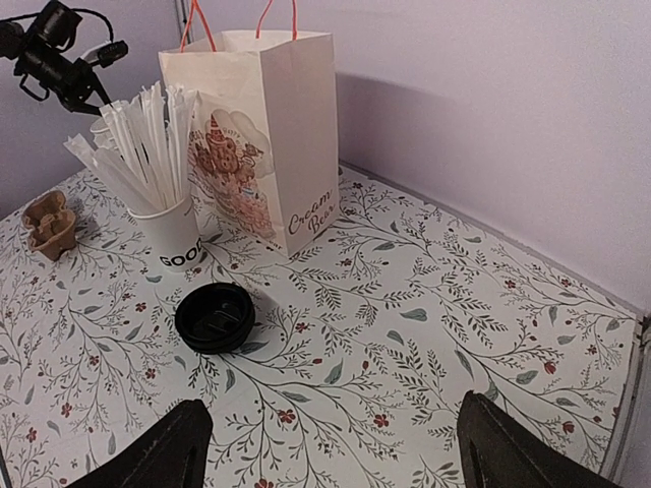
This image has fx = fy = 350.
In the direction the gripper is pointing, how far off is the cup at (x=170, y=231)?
0.303 m
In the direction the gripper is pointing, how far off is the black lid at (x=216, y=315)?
0.247 m
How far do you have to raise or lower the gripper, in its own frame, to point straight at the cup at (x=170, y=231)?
down 0.070 m
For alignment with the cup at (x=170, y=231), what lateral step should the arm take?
left 0.192 m
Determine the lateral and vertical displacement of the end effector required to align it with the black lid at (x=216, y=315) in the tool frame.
left 0.128 m, then down 0.152 m
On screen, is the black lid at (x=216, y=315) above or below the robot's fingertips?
above
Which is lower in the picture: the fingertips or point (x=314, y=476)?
point (x=314, y=476)
